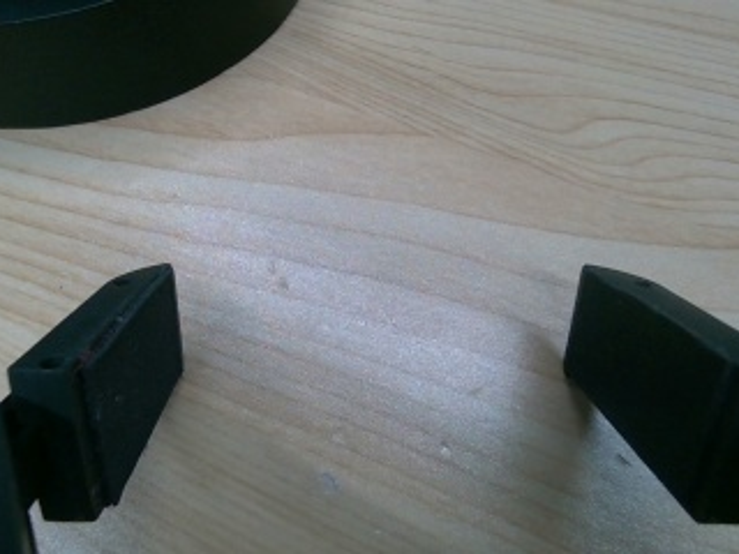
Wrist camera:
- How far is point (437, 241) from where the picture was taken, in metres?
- approximately 0.116 m
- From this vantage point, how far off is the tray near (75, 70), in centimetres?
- approximately 11.3 cm
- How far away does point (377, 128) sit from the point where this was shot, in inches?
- approximately 5.1 in
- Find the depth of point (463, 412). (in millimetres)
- approximately 99 mm
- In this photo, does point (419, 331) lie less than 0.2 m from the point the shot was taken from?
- yes
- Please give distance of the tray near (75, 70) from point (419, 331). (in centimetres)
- approximately 10.0 cm
